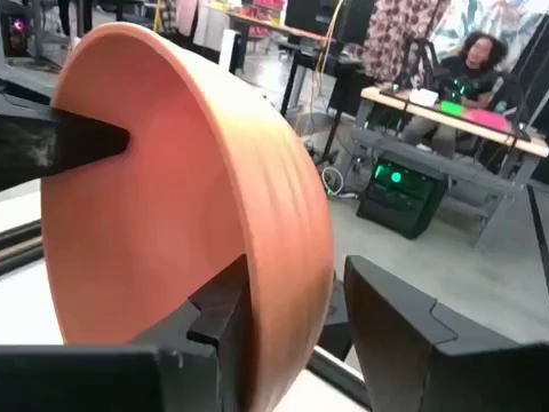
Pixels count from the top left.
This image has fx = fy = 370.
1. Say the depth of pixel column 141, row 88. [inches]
6.0
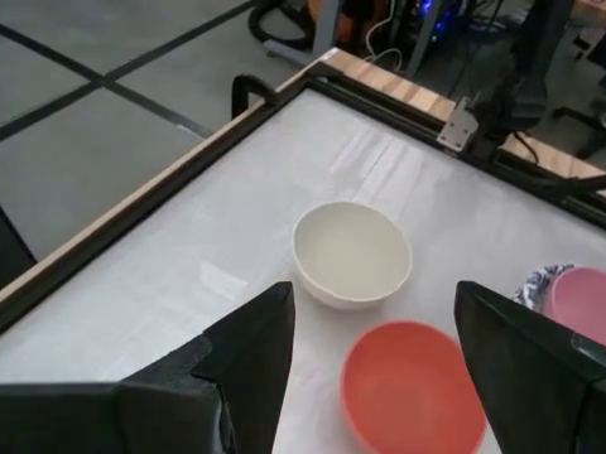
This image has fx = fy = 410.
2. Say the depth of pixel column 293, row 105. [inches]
32.6
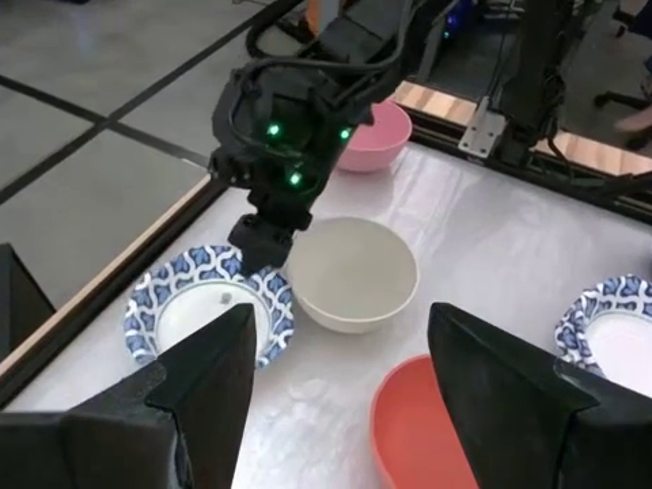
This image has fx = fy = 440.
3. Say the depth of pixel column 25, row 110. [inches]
87.2
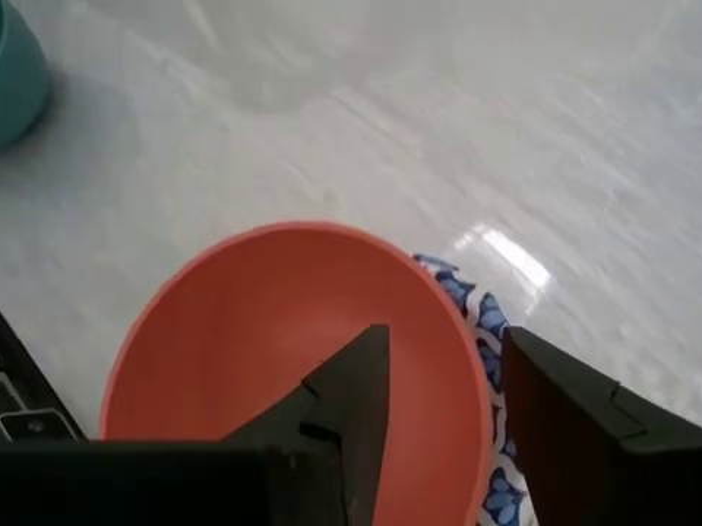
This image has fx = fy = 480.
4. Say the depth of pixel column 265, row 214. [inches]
14.6
